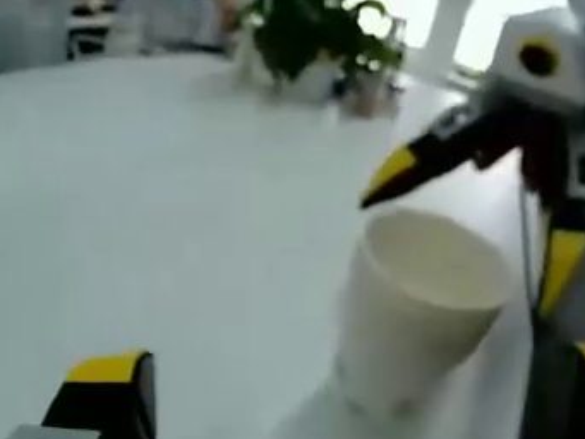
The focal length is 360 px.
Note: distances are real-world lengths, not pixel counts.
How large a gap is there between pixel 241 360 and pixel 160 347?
0.176ft

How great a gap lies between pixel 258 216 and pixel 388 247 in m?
0.221

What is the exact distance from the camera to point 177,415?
0.179 m

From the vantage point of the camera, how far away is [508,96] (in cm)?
20.4

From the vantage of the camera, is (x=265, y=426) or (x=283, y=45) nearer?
(x=265, y=426)

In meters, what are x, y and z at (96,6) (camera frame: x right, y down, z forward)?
(-2.566, -2.545, 3.503)

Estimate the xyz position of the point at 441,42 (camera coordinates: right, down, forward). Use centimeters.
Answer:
(207.4, -254.9, 447.0)

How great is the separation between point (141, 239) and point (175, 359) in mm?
130

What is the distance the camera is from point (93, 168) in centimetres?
39.1

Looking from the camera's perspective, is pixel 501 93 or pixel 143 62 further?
pixel 143 62

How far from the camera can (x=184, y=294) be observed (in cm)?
26.3

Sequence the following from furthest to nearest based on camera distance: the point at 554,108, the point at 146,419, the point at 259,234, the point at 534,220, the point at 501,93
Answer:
the point at 534,220 → the point at 259,234 → the point at 501,93 → the point at 554,108 → the point at 146,419

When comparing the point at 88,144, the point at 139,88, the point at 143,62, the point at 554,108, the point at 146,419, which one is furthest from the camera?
the point at 143,62

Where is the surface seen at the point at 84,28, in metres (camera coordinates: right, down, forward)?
(-1.503, -1.264, 1.981)

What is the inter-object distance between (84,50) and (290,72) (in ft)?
6.793

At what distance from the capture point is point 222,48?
1.425m

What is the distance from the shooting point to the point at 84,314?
222 mm

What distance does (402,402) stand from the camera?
0.173 metres

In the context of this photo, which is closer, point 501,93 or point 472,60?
point 501,93

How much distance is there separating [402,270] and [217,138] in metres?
0.433

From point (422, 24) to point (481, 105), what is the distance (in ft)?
17.773

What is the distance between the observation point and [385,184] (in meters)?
0.242

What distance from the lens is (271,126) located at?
0.625m
